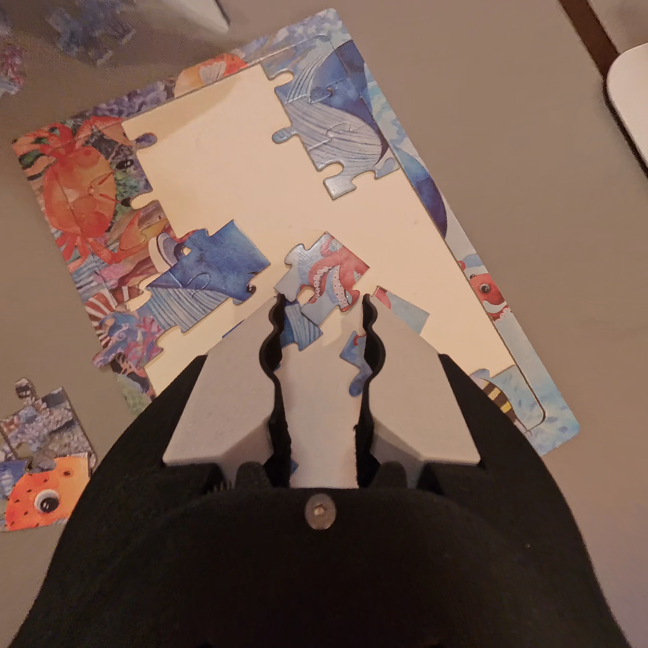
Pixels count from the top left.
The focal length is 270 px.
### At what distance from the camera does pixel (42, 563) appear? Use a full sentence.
The distance between the lens and pixel (42, 563) is 0.14 m.

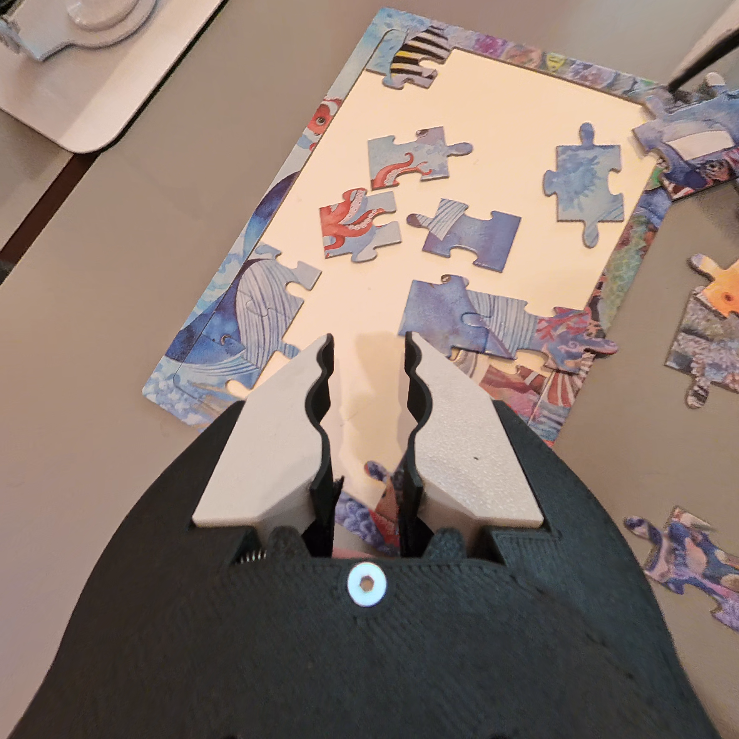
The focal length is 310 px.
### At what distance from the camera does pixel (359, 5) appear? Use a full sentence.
The distance between the lens and pixel (359, 5) is 0.22 m.

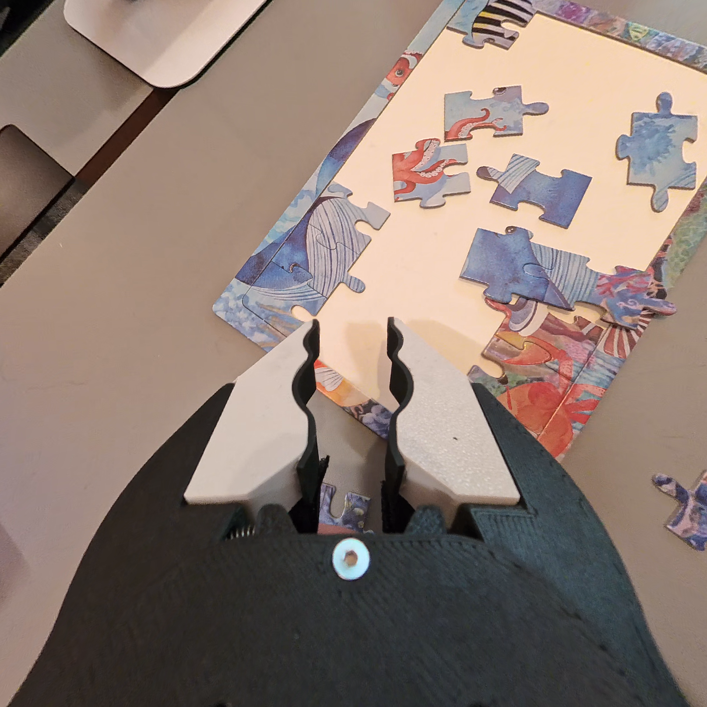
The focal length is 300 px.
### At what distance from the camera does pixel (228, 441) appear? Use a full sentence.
The distance between the lens and pixel (228, 441) is 0.07 m.

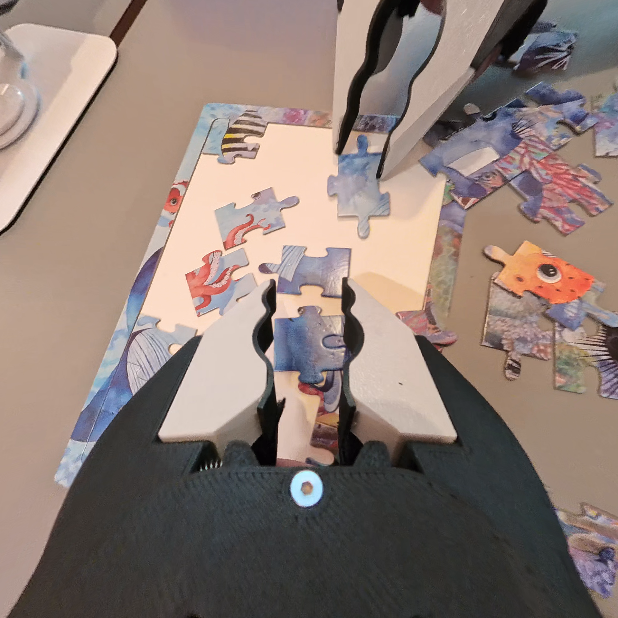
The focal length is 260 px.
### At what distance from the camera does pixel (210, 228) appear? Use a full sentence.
The distance between the lens and pixel (210, 228) is 0.19 m.

